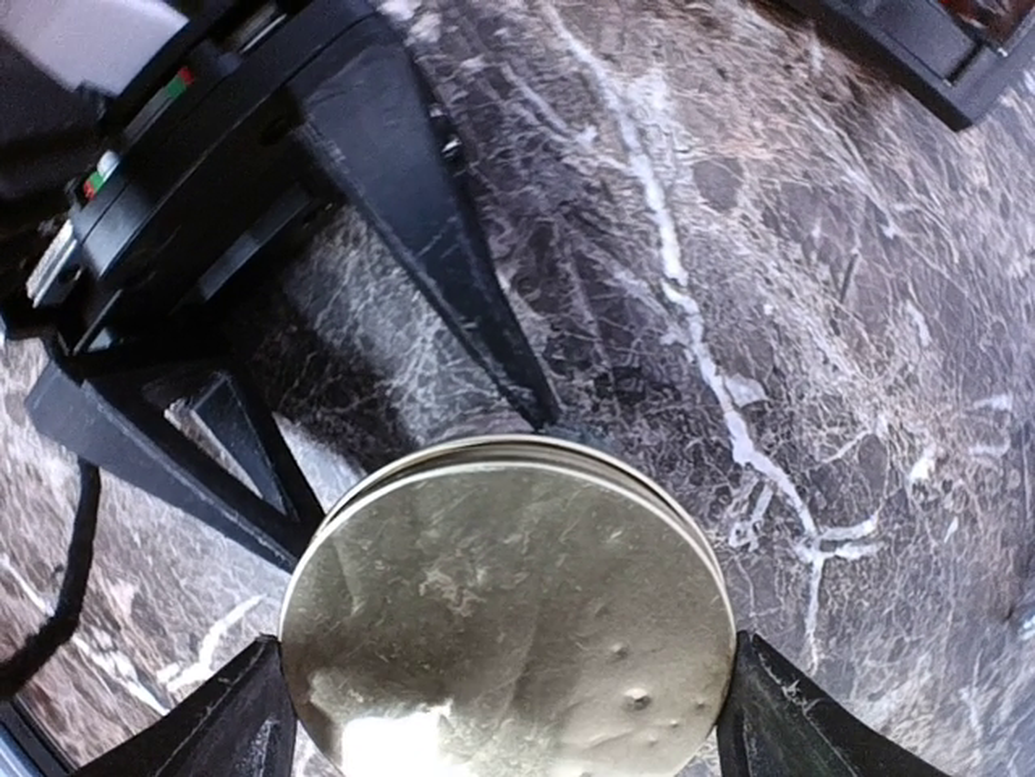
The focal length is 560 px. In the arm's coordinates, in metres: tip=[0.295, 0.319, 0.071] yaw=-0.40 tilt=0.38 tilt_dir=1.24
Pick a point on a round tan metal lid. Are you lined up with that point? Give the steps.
Round tan metal lid: at (508, 607)
Going straight down, the gripper lands at: (504, 671)
Error right in the image ≈ 0.002 m
Error up in the image ≈ 0.017 m
Image right, in the arm's axes = (cos(yaw), sin(yaw)) = (cos(-0.40), sin(-0.40)) = (0.921, -0.389)
Image up, in the arm's axes = (-sin(yaw), cos(yaw)) = (0.389, 0.921)
Move = error right · image right + error up · image up = 0.002 · (0.921, -0.389) + 0.017 · (0.389, 0.921) = (0.008, 0.015) m
New position = tip + move = (0.295, 0.319) + (0.008, 0.015) = (0.303, 0.334) m
Distance to move = √(0.008² + 0.015²) = 0.017 m
Lined up (within 0.02 m)? 0.017 < 0.02, so yes
